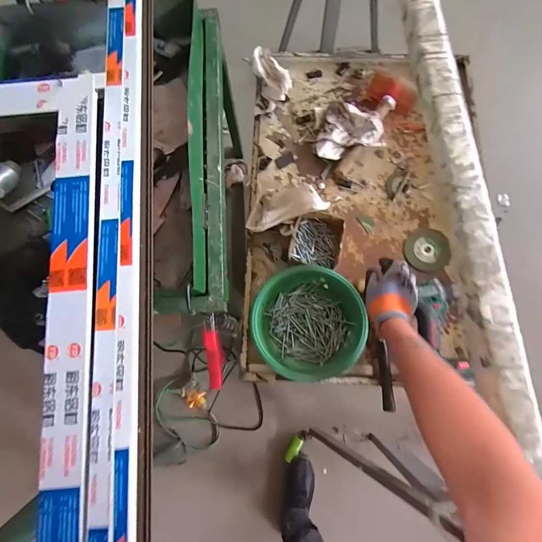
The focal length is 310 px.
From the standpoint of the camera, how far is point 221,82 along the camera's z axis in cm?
71.8

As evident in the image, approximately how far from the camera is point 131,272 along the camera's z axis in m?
0.417

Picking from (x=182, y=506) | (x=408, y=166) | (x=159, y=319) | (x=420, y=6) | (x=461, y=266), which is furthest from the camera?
(x=182, y=506)

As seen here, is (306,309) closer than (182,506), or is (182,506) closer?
(306,309)

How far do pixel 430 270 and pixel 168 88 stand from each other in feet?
2.374

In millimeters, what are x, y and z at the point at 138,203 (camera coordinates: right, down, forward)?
(-191, -98, 447)

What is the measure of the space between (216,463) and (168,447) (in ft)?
0.633

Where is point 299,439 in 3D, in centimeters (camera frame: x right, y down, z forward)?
(10.8, 63.0, 116.0)

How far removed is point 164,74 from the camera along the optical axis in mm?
742

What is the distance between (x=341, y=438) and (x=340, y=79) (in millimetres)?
1173

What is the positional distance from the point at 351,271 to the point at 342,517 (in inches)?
35.40

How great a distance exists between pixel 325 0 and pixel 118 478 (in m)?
1.691

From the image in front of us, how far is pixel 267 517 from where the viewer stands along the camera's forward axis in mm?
1158

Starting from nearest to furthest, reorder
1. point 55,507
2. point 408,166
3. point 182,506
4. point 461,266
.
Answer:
point 55,507
point 461,266
point 408,166
point 182,506

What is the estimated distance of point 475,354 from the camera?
46.2cm

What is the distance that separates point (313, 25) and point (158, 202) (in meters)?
1.224

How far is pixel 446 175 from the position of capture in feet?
1.663

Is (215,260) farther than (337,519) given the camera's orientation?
No

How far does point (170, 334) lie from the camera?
1052 mm

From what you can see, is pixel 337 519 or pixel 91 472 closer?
pixel 91 472

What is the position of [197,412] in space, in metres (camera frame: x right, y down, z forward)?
(-0.281, 0.543, 1.190)

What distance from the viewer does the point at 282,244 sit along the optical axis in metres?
0.735

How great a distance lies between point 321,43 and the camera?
56.24 inches
